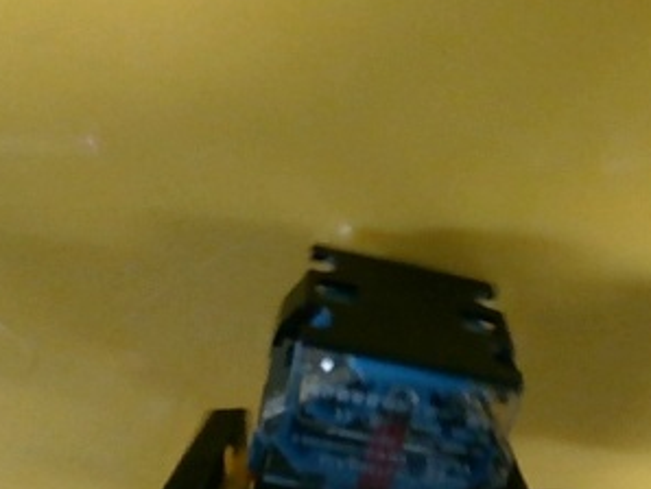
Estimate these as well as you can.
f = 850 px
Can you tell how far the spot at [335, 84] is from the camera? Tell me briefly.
The camera is separated from the spot at [335, 84] by 12.9cm.
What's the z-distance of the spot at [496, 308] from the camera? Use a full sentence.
The spot at [496, 308] has a depth from the camera of 14.7cm.
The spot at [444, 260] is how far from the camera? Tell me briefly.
The spot at [444, 260] appears at a camera distance of 14.4cm.
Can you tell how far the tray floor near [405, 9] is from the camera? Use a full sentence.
The z-distance from the camera to the tray floor near [405, 9] is 11.8cm.
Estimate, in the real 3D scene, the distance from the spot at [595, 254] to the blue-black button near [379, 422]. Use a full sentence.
The spot at [595, 254] and the blue-black button near [379, 422] are 4.5cm apart.
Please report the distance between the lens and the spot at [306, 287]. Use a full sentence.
The picture puts the spot at [306, 287] at a depth of 13.1cm.
